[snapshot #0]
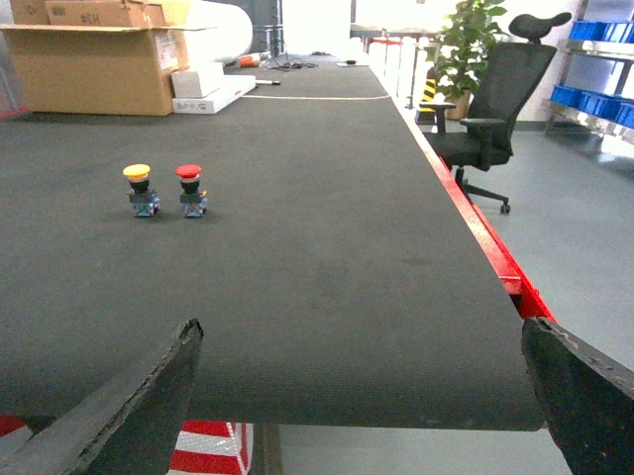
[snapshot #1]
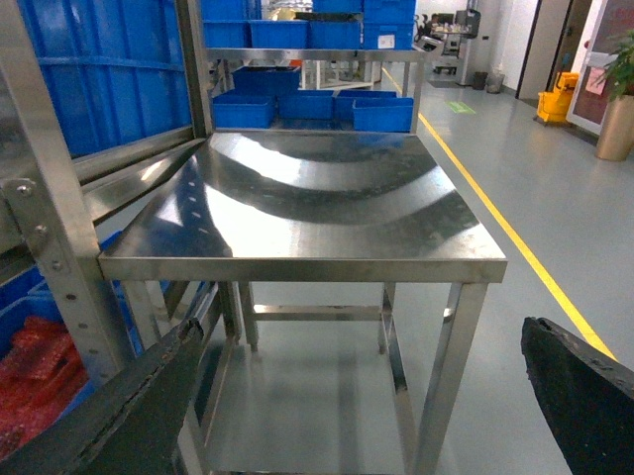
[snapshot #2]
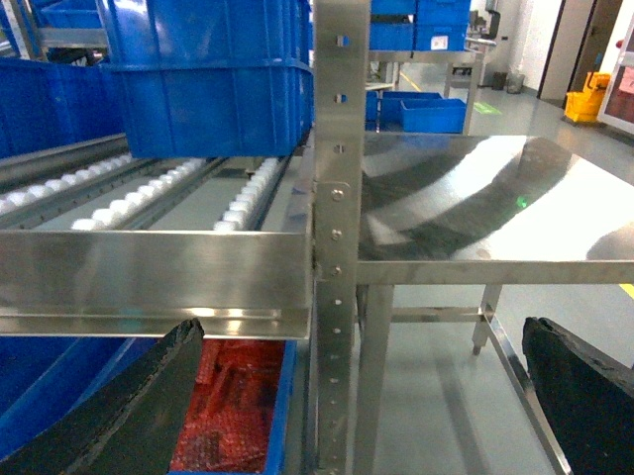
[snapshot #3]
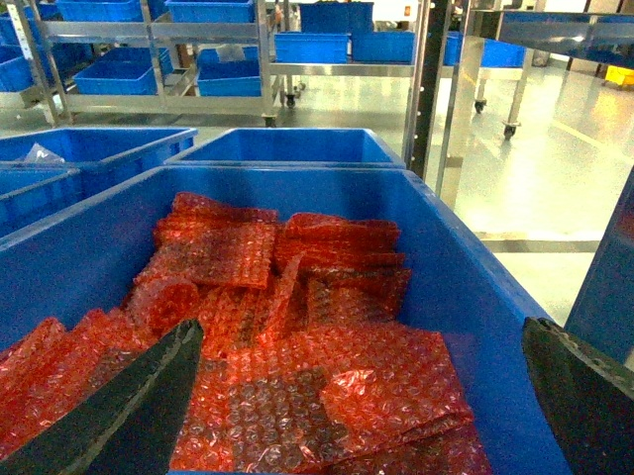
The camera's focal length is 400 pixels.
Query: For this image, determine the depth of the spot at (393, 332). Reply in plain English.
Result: Approximately 299 mm.
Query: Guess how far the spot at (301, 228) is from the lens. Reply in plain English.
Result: Roughly 464 mm.
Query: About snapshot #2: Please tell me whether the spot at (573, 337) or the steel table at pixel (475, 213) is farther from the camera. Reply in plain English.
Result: The farther one is the steel table at pixel (475, 213).
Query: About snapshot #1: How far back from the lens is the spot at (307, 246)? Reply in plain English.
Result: I'd say 547 mm.
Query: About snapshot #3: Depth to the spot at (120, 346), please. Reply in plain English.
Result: Approximately 277 mm.
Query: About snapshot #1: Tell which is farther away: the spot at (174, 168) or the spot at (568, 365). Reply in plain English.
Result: Farther: the spot at (174, 168)
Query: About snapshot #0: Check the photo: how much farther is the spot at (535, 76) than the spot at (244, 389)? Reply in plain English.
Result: The spot at (535, 76) is 1670 mm farther back.
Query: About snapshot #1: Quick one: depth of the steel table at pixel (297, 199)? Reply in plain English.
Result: Somewhere near 691 mm.
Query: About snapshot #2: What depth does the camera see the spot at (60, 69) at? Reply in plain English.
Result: It's about 764 mm away.
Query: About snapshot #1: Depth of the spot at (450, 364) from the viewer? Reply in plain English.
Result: Its depth is about 627 mm.
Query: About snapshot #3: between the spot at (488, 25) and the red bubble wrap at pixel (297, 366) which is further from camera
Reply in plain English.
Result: I think the spot at (488, 25).
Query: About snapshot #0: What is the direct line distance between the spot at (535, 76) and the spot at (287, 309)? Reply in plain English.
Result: ~2179 mm
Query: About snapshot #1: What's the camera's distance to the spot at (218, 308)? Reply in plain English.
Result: 1326 mm from the camera.
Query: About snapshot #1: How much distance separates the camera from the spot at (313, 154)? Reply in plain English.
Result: The spot at (313, 154) sits about 903 mm away.
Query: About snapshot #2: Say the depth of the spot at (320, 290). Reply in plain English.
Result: Depth: 479 mm.
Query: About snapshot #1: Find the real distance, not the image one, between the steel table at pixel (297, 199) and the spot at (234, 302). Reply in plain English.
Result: My estimate is 748 mm.
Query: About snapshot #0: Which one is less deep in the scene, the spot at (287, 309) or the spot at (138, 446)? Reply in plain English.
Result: Pretty sure it's the spot at (138, 446).
